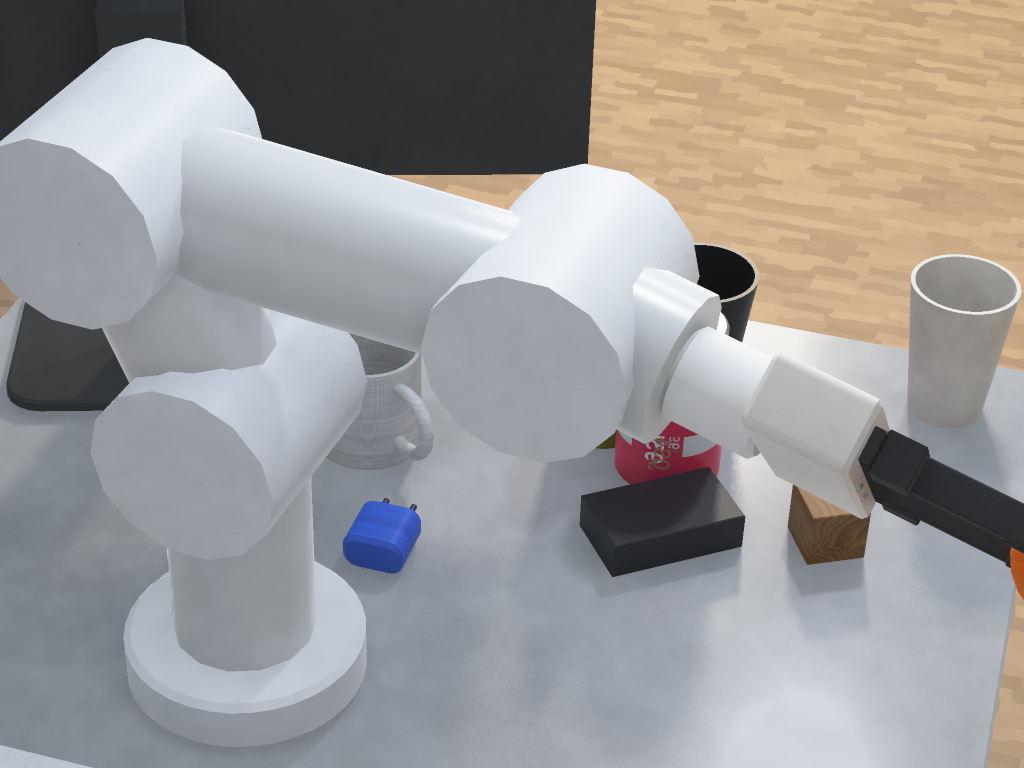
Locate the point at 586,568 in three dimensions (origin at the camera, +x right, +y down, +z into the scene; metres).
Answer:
(0.048, 0.119, 1.394)

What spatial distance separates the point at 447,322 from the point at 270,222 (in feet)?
0.340

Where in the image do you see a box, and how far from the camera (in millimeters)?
(661, 521), 1392 millimeters

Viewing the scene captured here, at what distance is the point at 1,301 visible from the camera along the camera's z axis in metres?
2.730

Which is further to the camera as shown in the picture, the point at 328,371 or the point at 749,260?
the point at 749,260

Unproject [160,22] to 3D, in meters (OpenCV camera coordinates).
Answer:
(-0.227, -0.234, 1.403)

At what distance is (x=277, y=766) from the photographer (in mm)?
1246

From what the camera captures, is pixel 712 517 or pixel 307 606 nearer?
pixel 307 606

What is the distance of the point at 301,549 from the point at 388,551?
14.3cm

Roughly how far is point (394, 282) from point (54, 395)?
0.501m

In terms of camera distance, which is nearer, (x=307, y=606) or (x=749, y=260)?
(x=307, y=606)

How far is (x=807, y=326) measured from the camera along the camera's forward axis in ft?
8.957

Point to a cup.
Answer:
(956, 338)

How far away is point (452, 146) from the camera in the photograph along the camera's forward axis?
149.8 cm

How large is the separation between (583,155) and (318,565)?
362 millimetres

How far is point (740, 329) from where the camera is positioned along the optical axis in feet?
4.965

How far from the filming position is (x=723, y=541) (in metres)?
1.405

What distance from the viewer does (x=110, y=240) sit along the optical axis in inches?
42.61

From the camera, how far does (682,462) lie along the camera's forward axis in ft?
4.695
